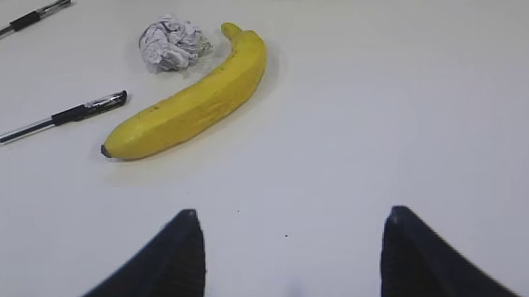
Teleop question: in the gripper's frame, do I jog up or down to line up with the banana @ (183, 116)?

down

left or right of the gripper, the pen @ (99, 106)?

left

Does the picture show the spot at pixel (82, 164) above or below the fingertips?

above

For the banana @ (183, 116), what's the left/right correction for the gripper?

8.6 cm left

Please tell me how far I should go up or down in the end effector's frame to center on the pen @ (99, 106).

9.1 cm down

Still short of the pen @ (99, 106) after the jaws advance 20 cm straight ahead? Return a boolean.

true

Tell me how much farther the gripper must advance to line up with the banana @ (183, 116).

26.2 cm

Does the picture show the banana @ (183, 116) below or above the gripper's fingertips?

above

